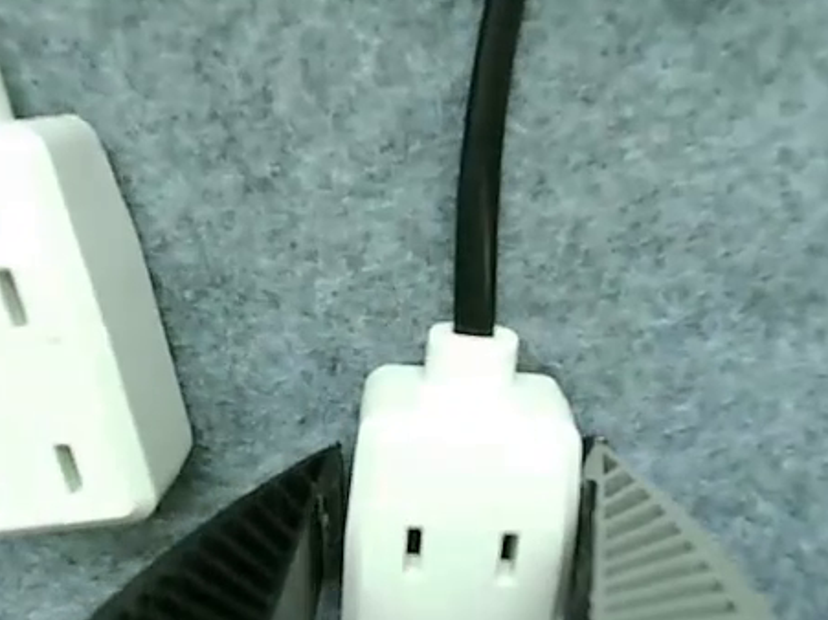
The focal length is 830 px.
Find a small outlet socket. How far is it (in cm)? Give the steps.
Pixel: (459, 542)
Endpoints: (347, 518), (574, 539)
Span in the image = sqrt((574 - 347)^2 + (539 - 518)^2) = 228 px
Actual span: about 2.9 cm
Depth = focal length * actual span / span in the image = 830 * 2.9 / 228 = 10.6 cm
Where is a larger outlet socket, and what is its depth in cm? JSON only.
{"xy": [4, 321], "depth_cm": 8.8}
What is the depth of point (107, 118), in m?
0.099
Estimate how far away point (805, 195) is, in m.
0.101
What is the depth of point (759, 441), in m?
0.115
